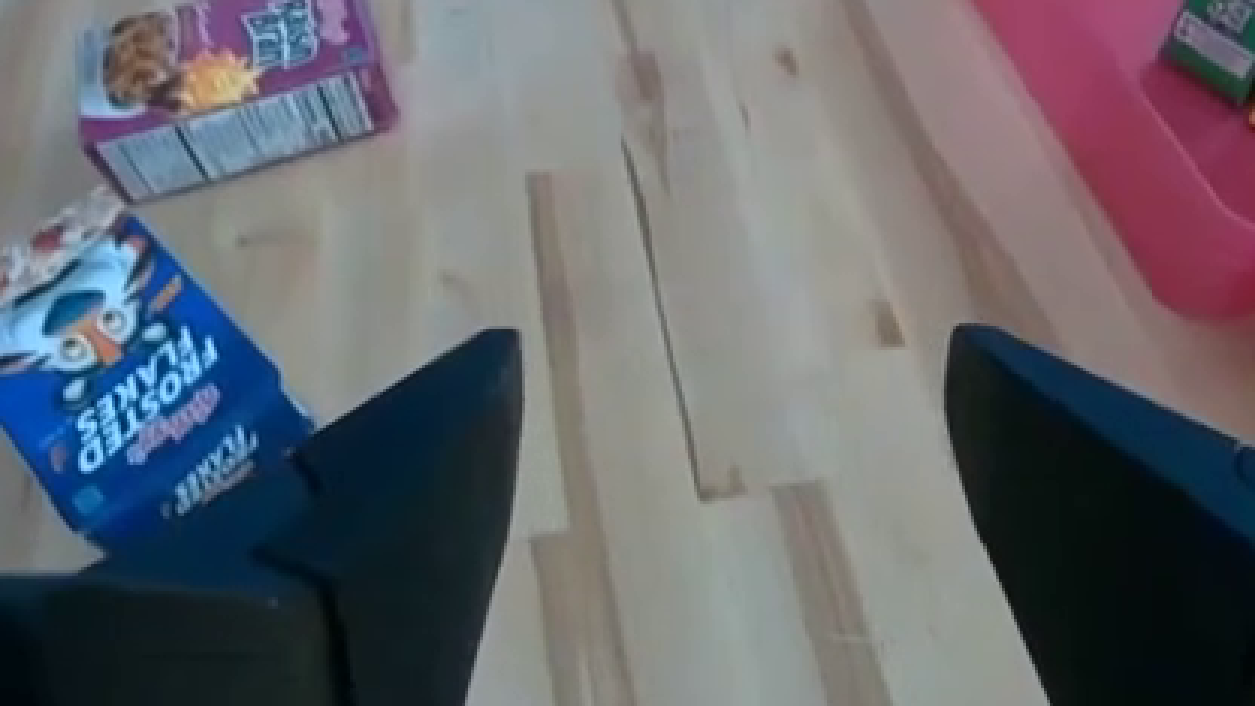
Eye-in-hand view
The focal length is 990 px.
Operator: Would the NumPy slice img[:, img.shape[1] // 2:] include the purple Raisin Bran box at (236, 79)?
1: yes 2: no
Robot: 2: no
Operator: Should a rope on the purple Raisin Bran box at (236, 79) be pulled leftwards to centre it in the frame?
1: no 2: yes
Robot: 1: no
